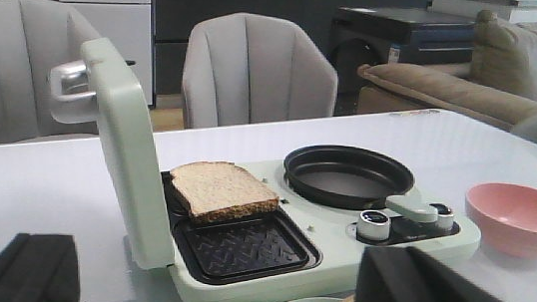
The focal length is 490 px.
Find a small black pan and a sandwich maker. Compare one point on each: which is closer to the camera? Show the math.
Small black pan: pixel (334, 175), depth ~ 67.0 cm
Sandwich maker: pixel (299, 250), depth ~ 49.2 cm
Compare the depths: 49.2 < 67.0
Closer to the camera: sandwich maker
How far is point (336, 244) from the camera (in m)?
0.503
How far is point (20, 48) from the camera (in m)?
1.626
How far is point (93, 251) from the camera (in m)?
0.577
